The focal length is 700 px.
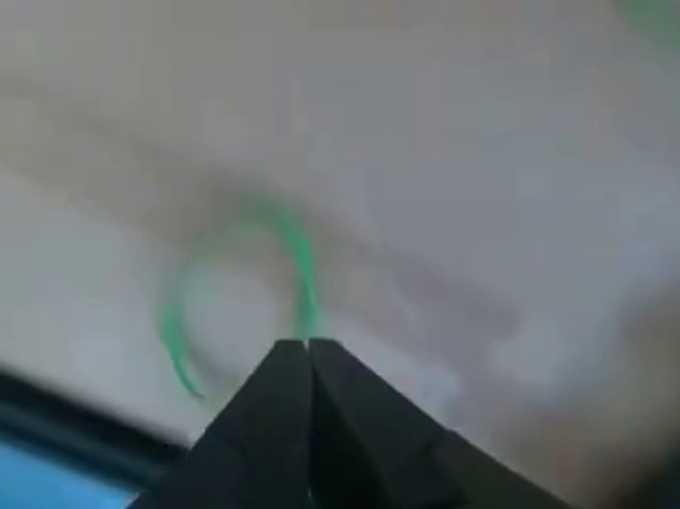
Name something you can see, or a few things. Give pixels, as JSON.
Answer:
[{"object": "green rubber band", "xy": [238, 298]}]

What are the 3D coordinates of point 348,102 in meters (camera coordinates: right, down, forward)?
(0.001, -0.034, 0.157)

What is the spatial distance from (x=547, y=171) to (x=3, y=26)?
0.127 m

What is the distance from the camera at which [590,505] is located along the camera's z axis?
0.747 feet

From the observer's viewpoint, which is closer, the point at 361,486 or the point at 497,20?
the point at 361,486

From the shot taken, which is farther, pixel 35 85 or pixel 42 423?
pixel 42 423

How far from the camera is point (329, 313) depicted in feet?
0.618

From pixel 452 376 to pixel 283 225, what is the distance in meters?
0.066

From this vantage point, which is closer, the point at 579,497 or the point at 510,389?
the point at 510,389

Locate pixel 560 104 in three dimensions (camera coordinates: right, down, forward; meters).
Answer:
(0.047, -0.032, 0.159)

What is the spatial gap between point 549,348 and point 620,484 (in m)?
0.058

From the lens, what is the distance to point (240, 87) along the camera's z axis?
0.508ft

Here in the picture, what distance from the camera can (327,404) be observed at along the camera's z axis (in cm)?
8.6

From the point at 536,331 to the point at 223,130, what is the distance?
9.7 centimetres

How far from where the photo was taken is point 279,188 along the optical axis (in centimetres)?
16.9

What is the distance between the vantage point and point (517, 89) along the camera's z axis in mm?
157

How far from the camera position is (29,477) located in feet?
0.707

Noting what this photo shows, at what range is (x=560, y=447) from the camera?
214 millimetres
